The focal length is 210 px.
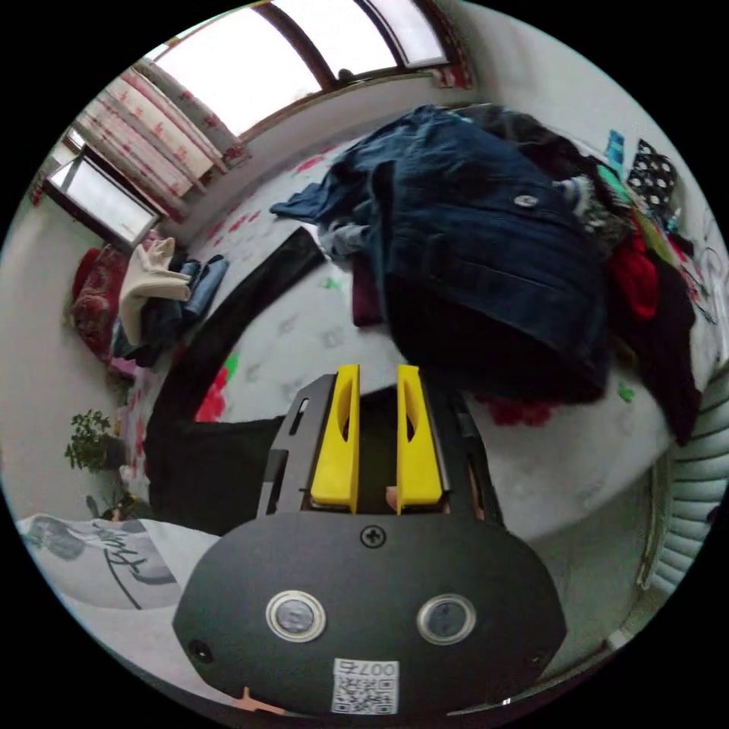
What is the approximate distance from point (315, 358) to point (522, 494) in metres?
0.339

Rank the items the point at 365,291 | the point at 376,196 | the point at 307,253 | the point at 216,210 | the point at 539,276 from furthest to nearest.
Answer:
the point at 216,210 > the point at 307,253 > the point at 365,291 > the point at 376,196 > the point at 539,276

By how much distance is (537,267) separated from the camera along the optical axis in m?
0.112

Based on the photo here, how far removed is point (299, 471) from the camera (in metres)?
0.066

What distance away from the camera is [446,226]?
15.3 cm

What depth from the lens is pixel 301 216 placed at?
20.31 inches

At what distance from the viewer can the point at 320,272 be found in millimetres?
399

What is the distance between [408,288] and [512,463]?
0.219 metres

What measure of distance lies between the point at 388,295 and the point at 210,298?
70.9cm

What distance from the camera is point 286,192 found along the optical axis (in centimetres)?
69.3

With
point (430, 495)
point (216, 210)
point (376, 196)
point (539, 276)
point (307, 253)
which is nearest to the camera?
point (430, 495)

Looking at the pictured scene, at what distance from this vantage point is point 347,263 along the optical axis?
0.380 m

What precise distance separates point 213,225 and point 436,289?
172.7 centimetres

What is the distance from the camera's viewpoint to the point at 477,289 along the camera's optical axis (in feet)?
0.493

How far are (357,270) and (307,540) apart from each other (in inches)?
14.42

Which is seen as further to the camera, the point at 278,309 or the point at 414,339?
the point at 278,309

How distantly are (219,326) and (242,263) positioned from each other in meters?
0.260

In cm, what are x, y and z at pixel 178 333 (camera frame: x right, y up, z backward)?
(-66.7, 14.0, -57.2)

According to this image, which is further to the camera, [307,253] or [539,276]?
[307,253]

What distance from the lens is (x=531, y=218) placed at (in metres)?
0.110

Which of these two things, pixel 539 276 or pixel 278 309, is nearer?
pixel 539 276

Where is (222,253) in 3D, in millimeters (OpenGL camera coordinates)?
(-625, 521, -716)

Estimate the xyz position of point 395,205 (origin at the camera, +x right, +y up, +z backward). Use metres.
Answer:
(0.029, 0.171, -0.177)
